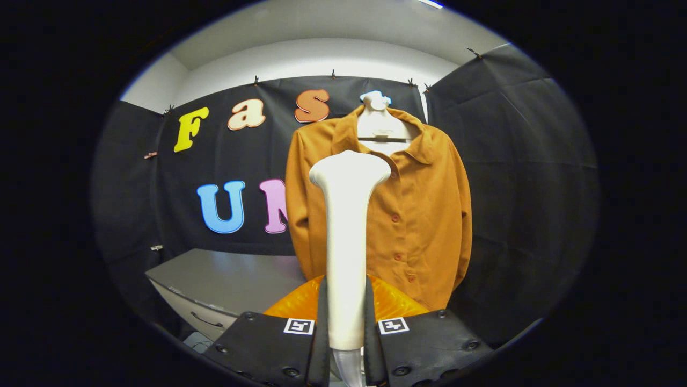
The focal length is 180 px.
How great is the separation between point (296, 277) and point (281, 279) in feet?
0.13

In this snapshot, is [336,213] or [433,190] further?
[433,190]

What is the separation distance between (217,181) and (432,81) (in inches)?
71.36

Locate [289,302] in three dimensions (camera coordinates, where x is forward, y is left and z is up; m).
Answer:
(0.088, 0.036, -0.073)

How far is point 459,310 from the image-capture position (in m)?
0.64

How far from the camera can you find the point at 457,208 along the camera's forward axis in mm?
371

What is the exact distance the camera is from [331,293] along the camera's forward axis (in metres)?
0.10

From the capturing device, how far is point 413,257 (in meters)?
0.36

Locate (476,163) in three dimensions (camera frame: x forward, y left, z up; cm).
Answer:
(69.2, -65.6, 21.4)

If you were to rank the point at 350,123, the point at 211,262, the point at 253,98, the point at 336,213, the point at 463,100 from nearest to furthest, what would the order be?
the point at 336,213, the point at 350,123, the point at 211,262, the point at 463,100, the point at 253,98

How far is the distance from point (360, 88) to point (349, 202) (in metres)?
1.15

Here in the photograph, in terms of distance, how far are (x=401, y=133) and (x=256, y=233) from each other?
87.4cm

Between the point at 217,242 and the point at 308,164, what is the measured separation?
890 millimetres

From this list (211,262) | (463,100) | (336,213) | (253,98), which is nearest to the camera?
(336,213)

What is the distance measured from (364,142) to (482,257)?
80.1 centimetres

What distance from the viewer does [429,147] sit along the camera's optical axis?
0.37 metres

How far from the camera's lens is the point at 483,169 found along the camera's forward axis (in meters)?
0.64

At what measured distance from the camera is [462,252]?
40.4cm

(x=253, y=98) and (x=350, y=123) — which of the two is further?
(x=253, y=98)

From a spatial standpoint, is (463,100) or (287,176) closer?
(287,176)

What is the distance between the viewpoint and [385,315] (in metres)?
0.08

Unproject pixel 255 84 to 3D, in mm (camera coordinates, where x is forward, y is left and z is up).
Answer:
(775, 592, 863)

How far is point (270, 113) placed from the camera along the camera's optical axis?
32.48 inches
